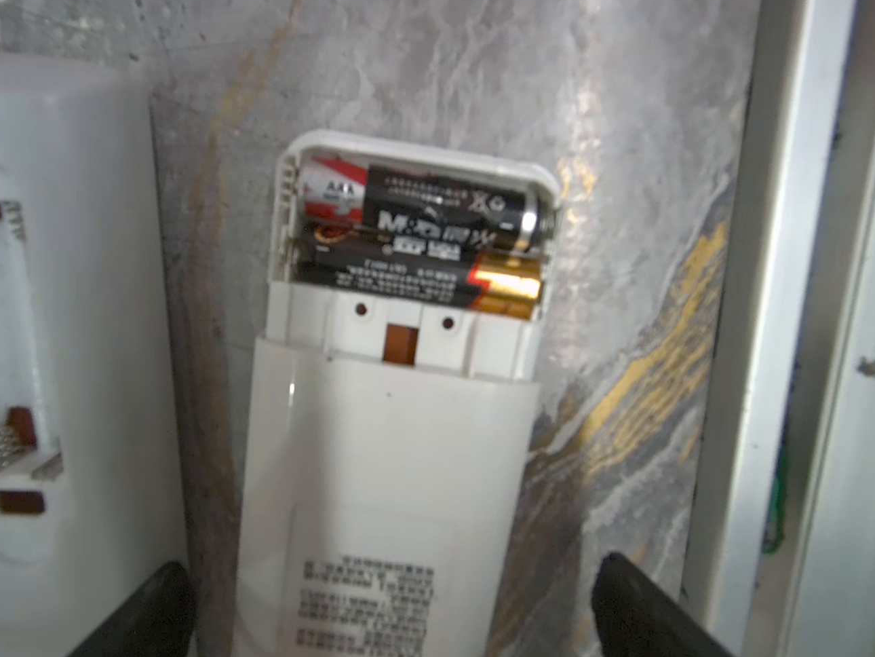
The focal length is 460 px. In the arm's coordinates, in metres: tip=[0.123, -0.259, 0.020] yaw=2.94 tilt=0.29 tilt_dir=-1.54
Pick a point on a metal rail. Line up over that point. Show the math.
Metal rail: at (798, 256)
Where the gripper would land: (387, 587)
Offset right in the image ≈ 0.082 m
Offset up in the image ≈ 0.063 m
Image right, in the arm's axes = (cos(yaw), sin(yaw)) = (cos(2.94), sin(2.94)) = (-0.980, 0.200)
Image up, in the arm's axes = (-sin(yaw), cos(yaw)) = (-0.200, -0.980)
Move = offset right × image right + offset up × image up = 0.082 × (-0.980, 0.200) + 0.063 × (-0.200, -0.980) = (-0.093, -0.045) m
New position = tip + move = (0.123, -0.259) + (-0.093, -0.045) = (0.030, -0.304) m
Length of the move = √((-0.093)² + (-0.045)²) = 0.103 m
Lined up to begin with (within 0.02 m)? 0.103 ≥ 0.02, so no
